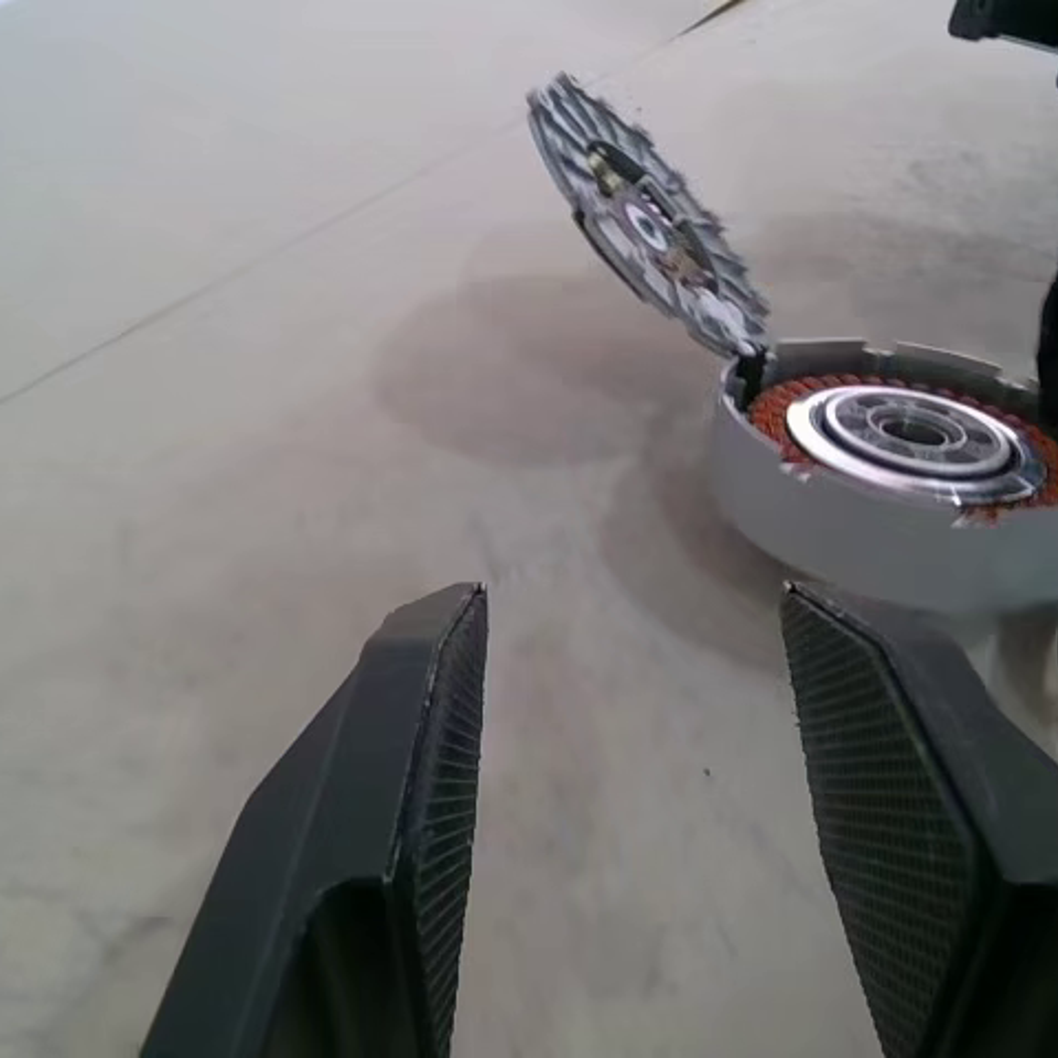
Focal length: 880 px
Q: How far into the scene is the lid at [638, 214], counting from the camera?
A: Approximately 228 millimetres
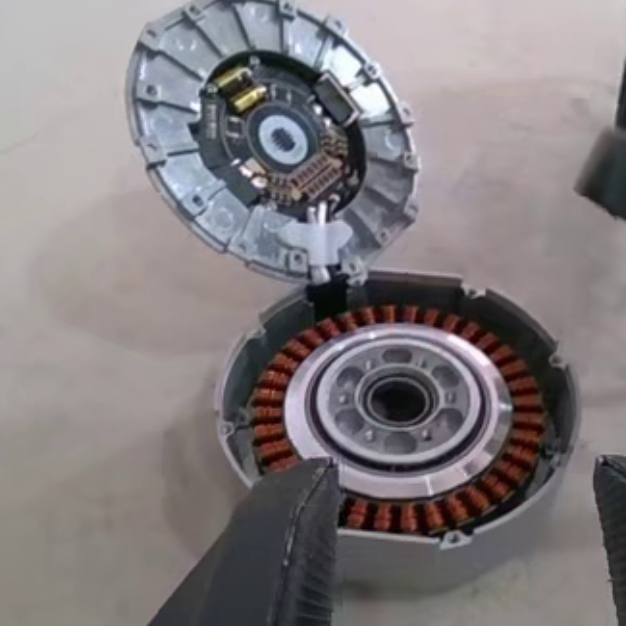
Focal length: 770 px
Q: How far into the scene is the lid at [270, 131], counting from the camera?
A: Approximately 213 millimetres
